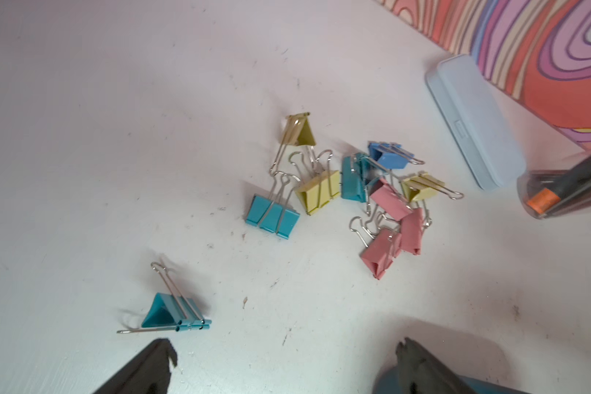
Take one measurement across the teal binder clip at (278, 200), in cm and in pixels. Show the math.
Actual size ≈ 7.1 cm
Edges: (266, 230), (289, 174)
Size in the image = √((289 - 266)² + (230 - 174)²) = 61 px
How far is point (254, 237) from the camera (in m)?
0.27
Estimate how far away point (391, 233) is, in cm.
30.6
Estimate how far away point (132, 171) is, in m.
0.24
